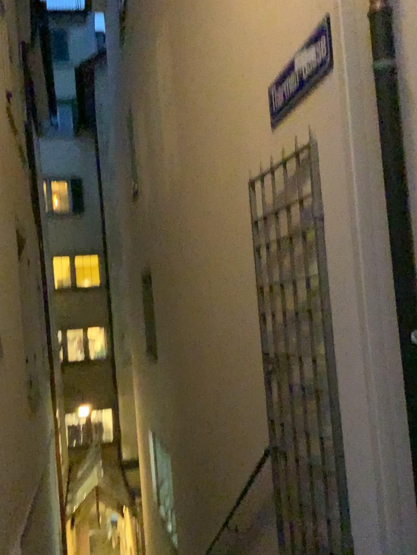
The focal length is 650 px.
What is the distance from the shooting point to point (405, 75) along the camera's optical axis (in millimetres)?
2749

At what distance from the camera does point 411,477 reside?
2.46 m

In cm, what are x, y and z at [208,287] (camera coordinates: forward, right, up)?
(486, 0, -8)

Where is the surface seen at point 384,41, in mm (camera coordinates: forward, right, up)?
(2601, 696, 935)

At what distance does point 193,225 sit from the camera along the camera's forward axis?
4905 millimetres

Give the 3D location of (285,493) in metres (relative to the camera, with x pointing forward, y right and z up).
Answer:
(3.72, 0.44, -1.24)

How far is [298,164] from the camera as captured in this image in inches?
126

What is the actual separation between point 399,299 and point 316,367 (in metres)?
0.73

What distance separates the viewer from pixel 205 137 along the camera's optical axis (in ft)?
15.1

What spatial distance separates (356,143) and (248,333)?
7.53ft

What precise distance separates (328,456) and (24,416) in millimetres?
2261

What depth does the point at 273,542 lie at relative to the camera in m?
4.00

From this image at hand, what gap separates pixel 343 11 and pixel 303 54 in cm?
31

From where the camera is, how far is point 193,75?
15.3ft

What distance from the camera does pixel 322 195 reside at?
9.51 ft

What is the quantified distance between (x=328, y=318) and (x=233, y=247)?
1.77 metres

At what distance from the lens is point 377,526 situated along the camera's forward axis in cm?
258
